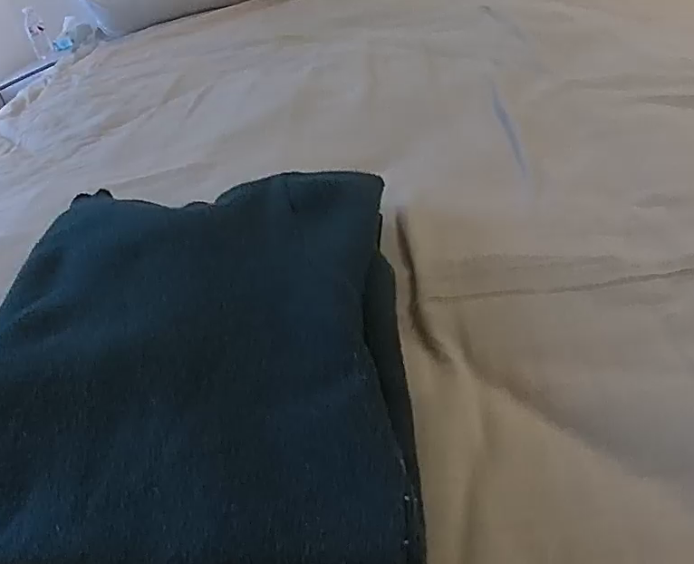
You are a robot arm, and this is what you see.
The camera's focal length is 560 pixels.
Query: From the camera, how far is the point at x=55, y=53?
Result: 174.0 cm
Query: Depth estimate for the point at x=587, y=219, please.
Result: 32.8 cm
Query: Which object lies further away from the lens, the point at x=628, y=142 or the point at x=53, y=207?
Result: the point at x=53, y=207
Query: So how far is the point at x=204, y=397 from the point at x=568, y=323?
Result: 17.7 cm
Query: The point at x=568, y=323 vs the point at x=165, y=197, which is nearer the lens?
Result: the point at x=568, y=323
Query: So how far away from us is the point at x=204, y=397 in this picture?
Result: 23.5 cm
